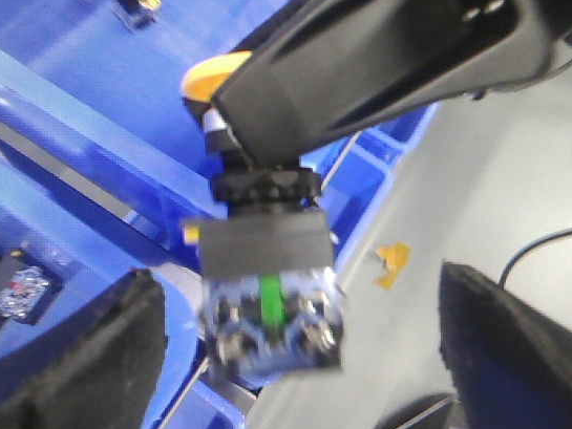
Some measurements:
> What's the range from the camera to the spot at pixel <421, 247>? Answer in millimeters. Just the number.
1235
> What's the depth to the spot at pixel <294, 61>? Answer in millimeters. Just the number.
127
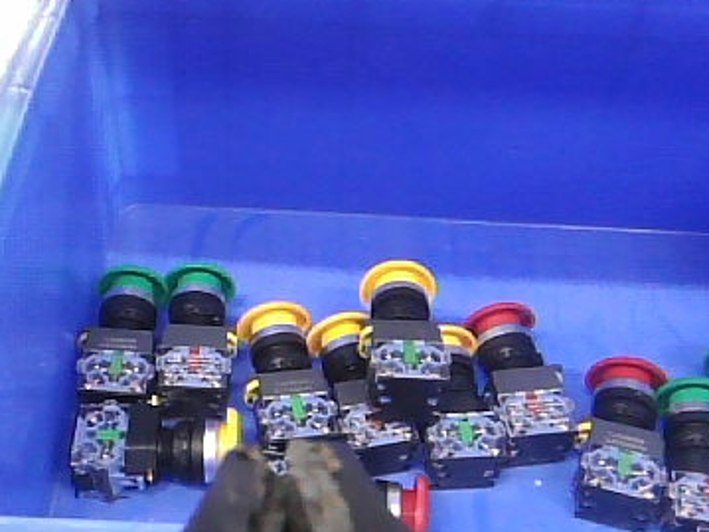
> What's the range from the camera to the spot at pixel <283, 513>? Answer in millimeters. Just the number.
104
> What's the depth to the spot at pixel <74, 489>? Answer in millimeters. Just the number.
423
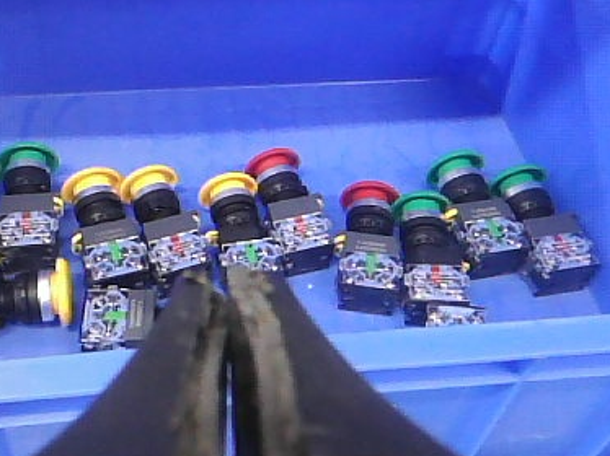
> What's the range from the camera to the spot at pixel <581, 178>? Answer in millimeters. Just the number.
517
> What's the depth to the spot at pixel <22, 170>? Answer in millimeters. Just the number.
475
